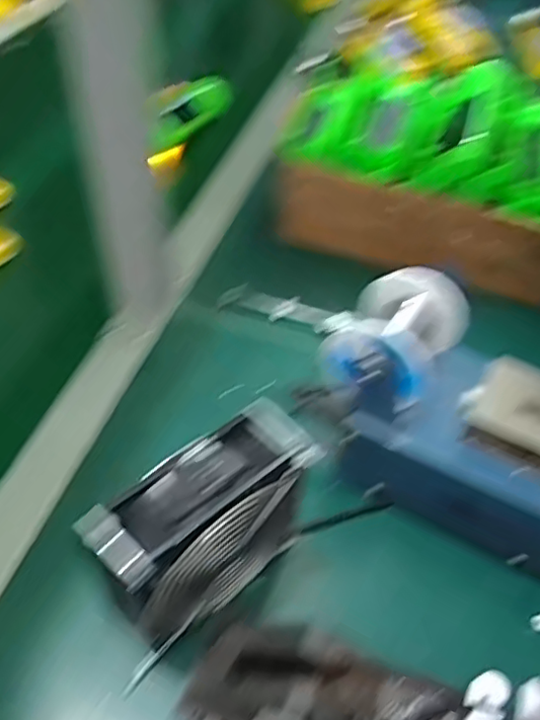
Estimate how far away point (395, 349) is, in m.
0.375
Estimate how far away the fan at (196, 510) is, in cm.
35.1
